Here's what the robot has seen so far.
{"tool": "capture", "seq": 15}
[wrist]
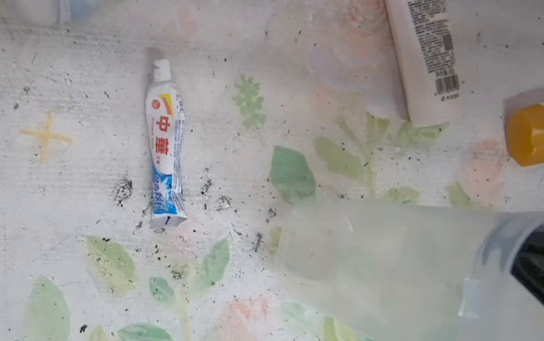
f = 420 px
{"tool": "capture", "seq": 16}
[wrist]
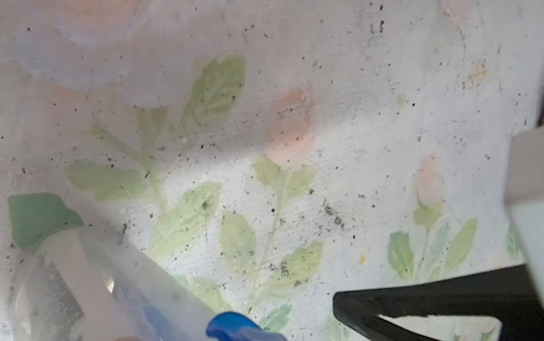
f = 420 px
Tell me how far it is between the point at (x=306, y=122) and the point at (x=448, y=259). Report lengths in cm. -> 22.1
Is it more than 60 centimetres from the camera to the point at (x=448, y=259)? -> No.
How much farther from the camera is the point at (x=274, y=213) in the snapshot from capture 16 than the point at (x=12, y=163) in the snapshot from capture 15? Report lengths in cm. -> 5.6
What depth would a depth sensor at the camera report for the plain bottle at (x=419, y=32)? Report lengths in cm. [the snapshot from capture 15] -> 33.4
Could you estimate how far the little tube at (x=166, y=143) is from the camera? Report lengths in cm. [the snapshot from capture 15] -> 26.2
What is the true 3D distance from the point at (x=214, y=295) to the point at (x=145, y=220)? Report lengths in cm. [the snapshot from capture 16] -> 7.2
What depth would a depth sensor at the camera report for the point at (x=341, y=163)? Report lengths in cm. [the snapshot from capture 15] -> 33.6
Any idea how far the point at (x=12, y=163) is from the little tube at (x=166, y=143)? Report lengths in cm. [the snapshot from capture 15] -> 9.8
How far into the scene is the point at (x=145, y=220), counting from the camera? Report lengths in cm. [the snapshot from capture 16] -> 23.0
